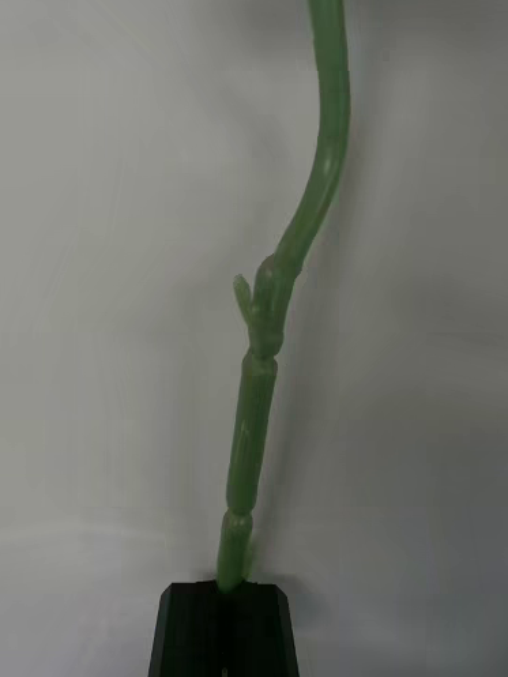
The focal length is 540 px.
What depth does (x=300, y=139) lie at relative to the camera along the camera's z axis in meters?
0.090

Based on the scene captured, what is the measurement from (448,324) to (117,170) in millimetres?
64

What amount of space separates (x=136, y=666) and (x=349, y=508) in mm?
60

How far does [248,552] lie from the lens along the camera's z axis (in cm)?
10.6

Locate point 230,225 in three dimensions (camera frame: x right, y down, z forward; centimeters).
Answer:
(-0.4, -2.0, 9.5)

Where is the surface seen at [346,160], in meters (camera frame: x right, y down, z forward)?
(0.016, -0.030, 0.090)

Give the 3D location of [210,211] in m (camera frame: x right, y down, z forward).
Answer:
(-0.008, -0.023, 0.095)

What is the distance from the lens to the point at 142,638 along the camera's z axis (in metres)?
0.113

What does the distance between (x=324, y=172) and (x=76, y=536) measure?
88 millimetres

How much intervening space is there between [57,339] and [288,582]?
0.066 metres

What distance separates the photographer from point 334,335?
0.096m

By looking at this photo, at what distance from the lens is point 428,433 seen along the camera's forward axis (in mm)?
97

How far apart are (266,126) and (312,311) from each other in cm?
3.3

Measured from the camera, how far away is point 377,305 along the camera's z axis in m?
0.094

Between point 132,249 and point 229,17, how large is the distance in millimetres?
43

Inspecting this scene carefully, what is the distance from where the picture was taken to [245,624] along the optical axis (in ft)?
0.304

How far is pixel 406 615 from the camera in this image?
0.341 feet

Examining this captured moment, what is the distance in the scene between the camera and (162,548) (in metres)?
0.108
